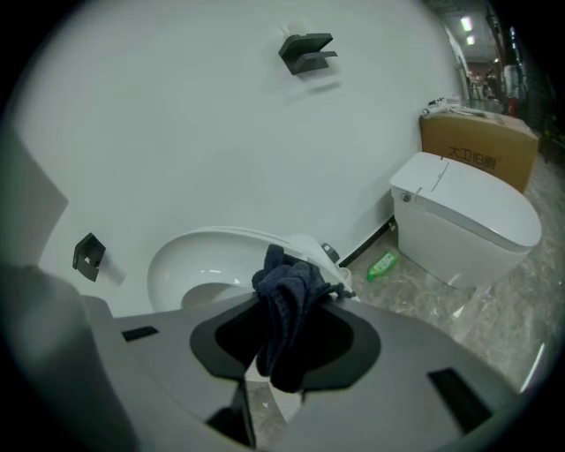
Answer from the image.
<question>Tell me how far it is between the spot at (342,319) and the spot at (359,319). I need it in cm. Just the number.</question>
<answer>1.0</answer>
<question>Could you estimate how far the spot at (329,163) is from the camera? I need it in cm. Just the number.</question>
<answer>48.5</answer>
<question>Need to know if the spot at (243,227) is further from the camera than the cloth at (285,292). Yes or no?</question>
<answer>yes</answer>
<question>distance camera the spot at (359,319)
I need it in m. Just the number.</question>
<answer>0.060</answer>
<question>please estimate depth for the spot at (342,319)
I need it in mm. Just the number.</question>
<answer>62</answer>
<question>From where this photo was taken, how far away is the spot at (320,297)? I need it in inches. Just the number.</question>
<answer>3.6</answer>
